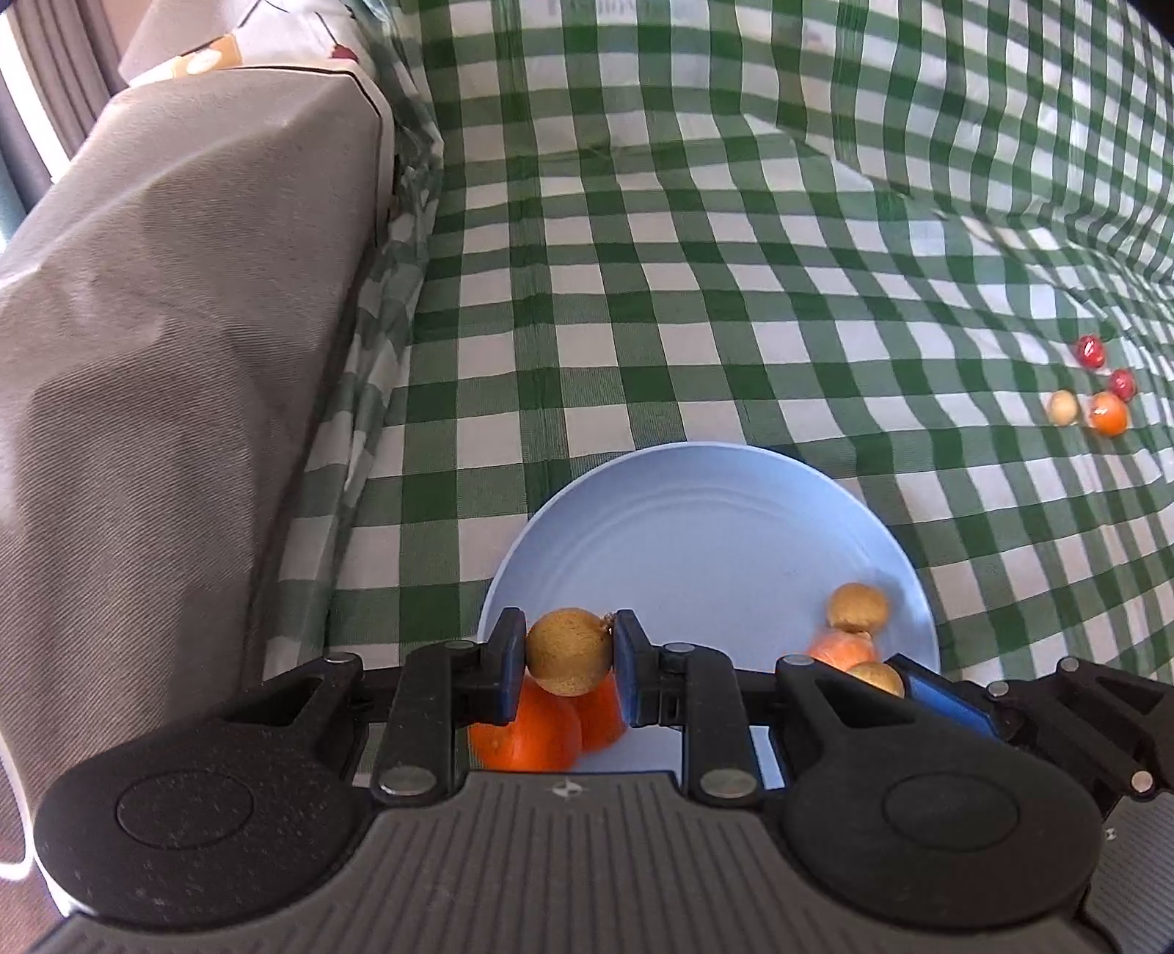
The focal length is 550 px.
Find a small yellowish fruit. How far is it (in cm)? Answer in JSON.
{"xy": [569, 643], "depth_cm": 13.3}
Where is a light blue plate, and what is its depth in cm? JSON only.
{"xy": [727, 548], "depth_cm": 23.9}
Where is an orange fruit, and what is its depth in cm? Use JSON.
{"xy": [544, 737], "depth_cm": 15.6}
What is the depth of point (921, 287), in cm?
34.7
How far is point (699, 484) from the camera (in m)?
0.247
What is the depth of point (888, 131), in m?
0.370
